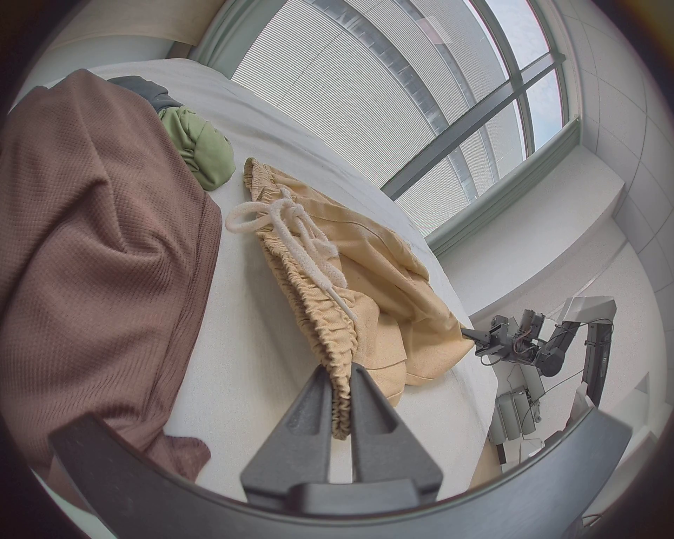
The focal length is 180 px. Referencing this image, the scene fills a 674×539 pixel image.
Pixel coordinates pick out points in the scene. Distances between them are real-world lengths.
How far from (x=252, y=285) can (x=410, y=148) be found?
152.2cm

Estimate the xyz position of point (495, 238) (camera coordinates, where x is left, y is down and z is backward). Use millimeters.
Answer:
(-1661, -343, -1509)

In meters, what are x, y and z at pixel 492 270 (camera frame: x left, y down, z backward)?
(-1.602, -0.008, -1.512)

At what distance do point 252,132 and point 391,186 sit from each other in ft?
4.216

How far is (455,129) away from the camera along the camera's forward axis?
3.228ft

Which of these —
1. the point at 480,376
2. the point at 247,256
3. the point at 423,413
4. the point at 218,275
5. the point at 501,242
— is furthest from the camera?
the point at 501,242

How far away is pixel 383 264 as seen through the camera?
0.184 metres

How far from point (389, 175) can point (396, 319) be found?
1.439 m

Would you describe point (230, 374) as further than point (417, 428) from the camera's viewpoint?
No

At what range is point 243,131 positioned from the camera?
286mm

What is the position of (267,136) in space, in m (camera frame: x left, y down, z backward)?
(0.162, -0.313, -0.347)

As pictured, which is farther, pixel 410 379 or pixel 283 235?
pixel 410 379

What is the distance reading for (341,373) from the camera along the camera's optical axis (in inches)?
2.74

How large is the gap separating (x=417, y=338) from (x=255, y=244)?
0.255 m

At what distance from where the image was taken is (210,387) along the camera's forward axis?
0.288 feet

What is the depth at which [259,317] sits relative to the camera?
0.140 meters

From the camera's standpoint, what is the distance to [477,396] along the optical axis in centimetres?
38.7

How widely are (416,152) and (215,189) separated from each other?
1523mm

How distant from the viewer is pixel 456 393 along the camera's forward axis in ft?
0.987

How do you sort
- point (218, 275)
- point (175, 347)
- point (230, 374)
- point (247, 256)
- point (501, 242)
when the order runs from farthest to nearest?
1. point (501, 242)
2. point (247, 256)
3. point (218, 275)
4. point (230, 374)
5. point (175, 347)

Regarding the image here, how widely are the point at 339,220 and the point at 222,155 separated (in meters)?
0.159

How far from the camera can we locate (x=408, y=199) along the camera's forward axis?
1.445m
